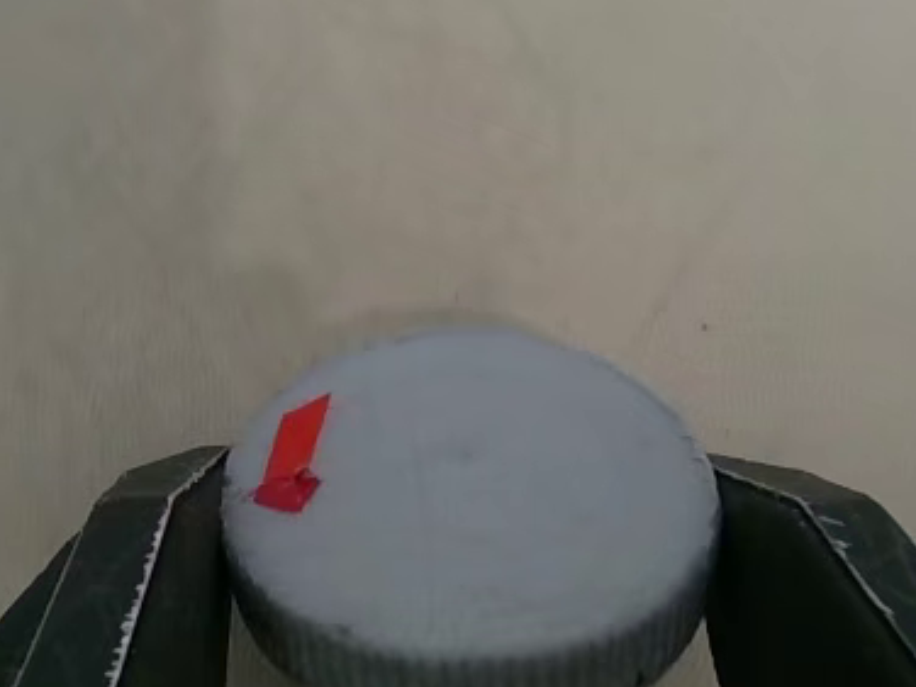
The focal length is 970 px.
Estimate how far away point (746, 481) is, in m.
0.085
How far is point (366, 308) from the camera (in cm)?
13.2
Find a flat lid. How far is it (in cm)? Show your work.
Location: (468, 527)
Opposite edges: (222, 526), (717, 526)
Apparent size = 717 - 222 = 495 px
Actual size ≈ 4.4 cm
Distance = focal length × actual size / apparent size = 970 × 4.4 / 495 = 8.6 cm
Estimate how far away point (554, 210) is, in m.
0.141
